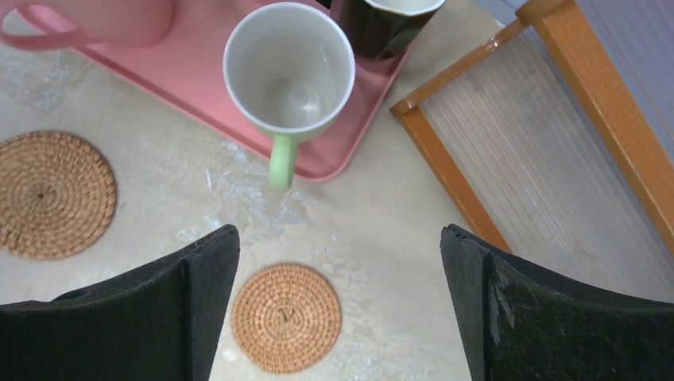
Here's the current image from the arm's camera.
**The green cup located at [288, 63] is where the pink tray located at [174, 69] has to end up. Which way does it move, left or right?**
right

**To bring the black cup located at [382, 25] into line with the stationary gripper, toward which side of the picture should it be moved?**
left

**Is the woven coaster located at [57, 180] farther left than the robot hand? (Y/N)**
Y

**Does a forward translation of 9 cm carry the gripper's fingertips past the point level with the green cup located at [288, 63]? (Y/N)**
N

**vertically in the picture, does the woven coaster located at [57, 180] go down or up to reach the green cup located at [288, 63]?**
up

